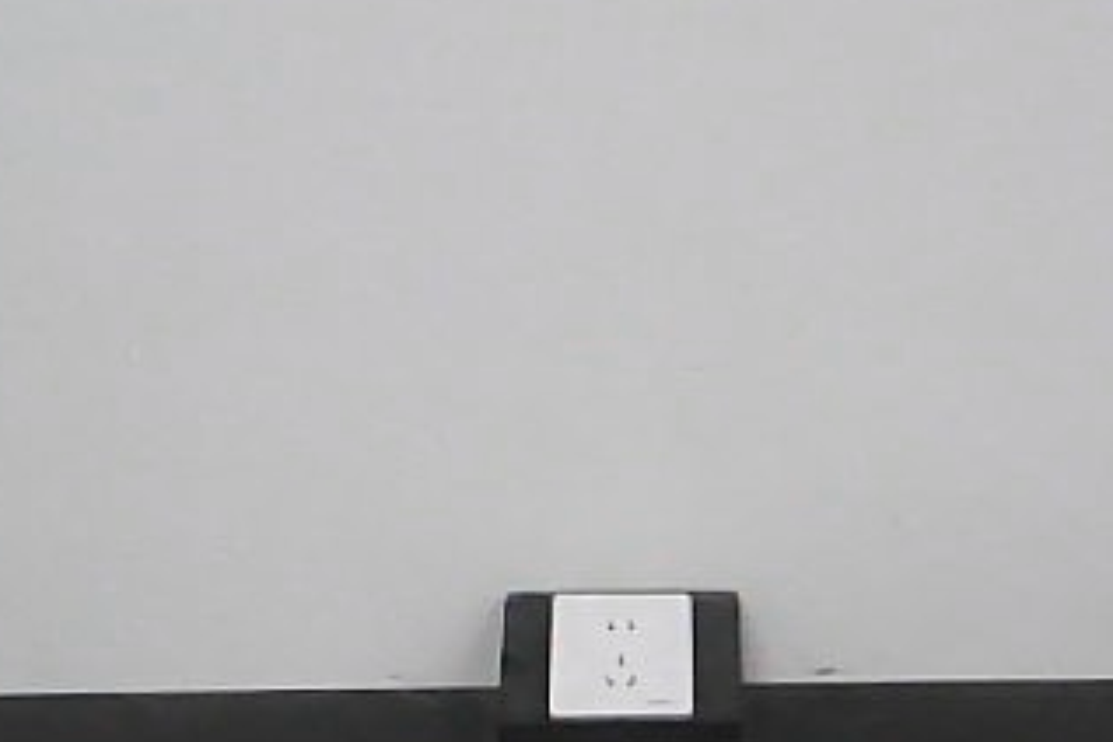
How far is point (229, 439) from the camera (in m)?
1.03
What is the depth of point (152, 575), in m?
1.07
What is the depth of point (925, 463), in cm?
105.8
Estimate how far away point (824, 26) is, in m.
0.95
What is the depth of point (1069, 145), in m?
0.98
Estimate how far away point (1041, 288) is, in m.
1.01
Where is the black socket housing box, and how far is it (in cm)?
(631, 673), 103.6 cm
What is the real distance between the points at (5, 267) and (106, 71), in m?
0.13
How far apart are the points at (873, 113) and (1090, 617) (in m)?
0.34
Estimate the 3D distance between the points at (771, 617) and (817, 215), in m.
0.26
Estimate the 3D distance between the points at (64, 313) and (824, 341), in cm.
44.5
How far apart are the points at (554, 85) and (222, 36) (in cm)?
18.3
